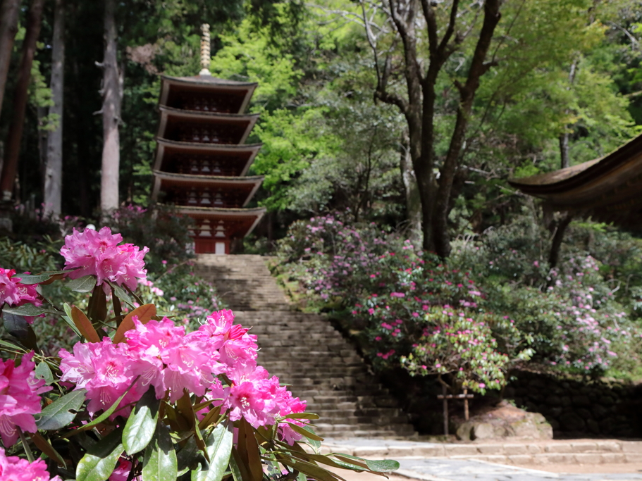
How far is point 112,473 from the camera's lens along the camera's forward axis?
37.5 inches

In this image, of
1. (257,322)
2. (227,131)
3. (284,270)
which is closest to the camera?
(257,322)

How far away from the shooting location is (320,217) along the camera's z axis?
17.6m

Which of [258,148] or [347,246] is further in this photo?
[258,148]

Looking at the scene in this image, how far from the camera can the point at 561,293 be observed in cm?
1185

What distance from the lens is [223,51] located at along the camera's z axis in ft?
80.2

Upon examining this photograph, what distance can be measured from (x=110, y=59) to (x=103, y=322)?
837 inches

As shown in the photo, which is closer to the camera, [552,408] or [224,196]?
[552,408]

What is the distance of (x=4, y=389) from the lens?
814 millimetres

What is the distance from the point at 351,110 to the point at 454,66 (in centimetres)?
541

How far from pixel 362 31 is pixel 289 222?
9.61 metres

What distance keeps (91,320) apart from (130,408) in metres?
0.35

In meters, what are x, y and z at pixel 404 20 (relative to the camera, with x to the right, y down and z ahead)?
(2.05, -5.42, 14.41)

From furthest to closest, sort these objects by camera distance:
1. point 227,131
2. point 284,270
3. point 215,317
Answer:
point 227,131 → point 284,270 → point 215,317

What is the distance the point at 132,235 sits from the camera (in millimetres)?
13007

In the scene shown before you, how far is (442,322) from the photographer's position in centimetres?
890

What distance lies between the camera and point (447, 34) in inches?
398

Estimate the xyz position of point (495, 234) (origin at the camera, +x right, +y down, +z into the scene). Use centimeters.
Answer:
(485, -16, 1634)

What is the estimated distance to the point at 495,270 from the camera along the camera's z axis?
14.3m

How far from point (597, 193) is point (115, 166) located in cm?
1673

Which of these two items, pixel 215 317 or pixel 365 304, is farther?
pixel 365 304

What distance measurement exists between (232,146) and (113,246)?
63.2ft

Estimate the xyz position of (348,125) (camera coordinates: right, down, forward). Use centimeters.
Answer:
(79, -332, 1676)
